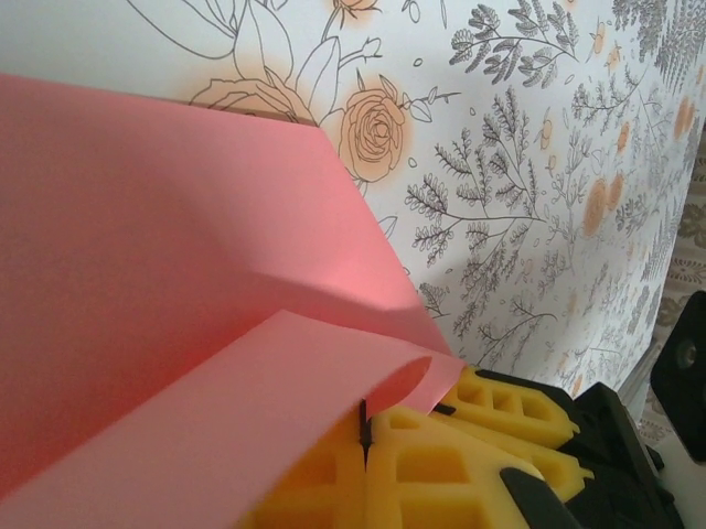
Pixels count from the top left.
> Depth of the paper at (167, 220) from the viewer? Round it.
about 0.08 m
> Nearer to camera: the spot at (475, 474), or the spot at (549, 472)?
the spot at (475, 474)
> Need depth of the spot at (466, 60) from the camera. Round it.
about 0.15 m
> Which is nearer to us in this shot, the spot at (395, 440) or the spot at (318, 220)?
the spot at (395, 440)
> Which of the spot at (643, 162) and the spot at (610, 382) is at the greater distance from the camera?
the spot at (610, 382)
